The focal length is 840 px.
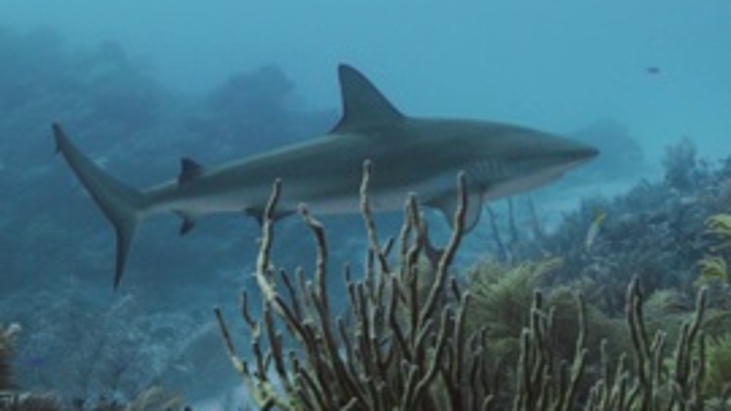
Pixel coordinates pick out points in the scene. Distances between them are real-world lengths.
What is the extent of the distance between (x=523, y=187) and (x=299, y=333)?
19.4 feet

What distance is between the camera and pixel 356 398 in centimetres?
260

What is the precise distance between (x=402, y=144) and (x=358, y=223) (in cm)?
1812

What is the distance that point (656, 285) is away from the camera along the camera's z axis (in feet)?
38.8

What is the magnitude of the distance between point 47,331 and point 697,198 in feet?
48.1

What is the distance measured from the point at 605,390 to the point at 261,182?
526 centimetres

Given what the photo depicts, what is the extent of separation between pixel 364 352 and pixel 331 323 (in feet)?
0.61

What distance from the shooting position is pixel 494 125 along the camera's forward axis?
838 cm

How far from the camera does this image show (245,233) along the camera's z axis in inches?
975

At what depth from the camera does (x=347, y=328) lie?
298cm

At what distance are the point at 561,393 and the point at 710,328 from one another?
4513mm

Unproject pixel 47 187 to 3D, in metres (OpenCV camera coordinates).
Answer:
(-10.14, -0.52, 26.51)

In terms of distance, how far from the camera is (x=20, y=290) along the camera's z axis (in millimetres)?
22116

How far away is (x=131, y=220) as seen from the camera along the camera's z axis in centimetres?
778

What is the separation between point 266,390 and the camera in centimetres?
294

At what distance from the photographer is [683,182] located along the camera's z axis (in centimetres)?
2350

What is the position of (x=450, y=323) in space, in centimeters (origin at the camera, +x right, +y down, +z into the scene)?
(28, 39, 272)

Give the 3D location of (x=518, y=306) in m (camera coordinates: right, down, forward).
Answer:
(1.29, 0.87, 7.10)
